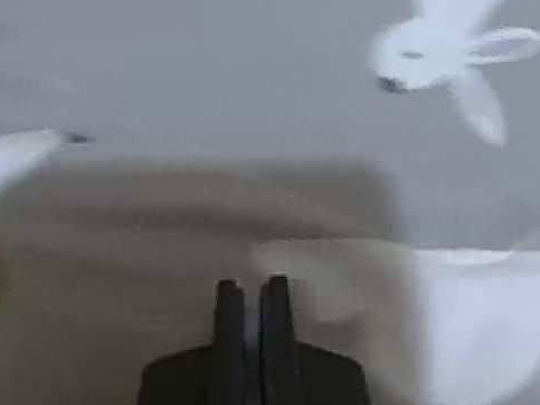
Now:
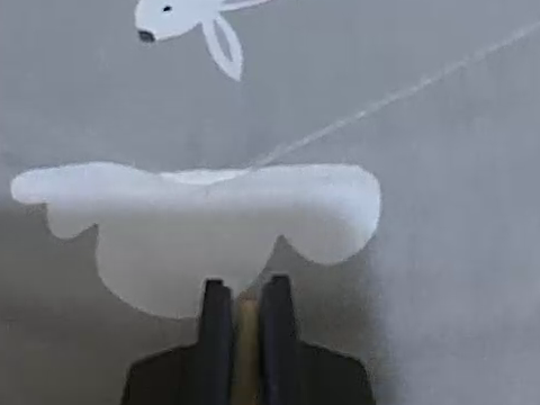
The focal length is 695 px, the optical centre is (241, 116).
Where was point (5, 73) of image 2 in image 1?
[227, 114]
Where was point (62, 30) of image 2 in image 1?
[290, 68]
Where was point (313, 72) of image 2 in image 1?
out of view
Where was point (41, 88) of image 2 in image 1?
[275, 137]
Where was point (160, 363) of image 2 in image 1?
on the gripper
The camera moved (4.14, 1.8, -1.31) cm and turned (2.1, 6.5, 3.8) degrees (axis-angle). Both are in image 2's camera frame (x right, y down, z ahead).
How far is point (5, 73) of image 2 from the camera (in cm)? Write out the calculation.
Same point in image 1: (227, 114)
Lens distortion: too large to triangulate
Estimated depth: about 17.9 cm
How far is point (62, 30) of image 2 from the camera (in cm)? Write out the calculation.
Same point in image 1: (290, 68)
Lens distortion: too large to triangulate
Estimated depth: about 18.6 cm
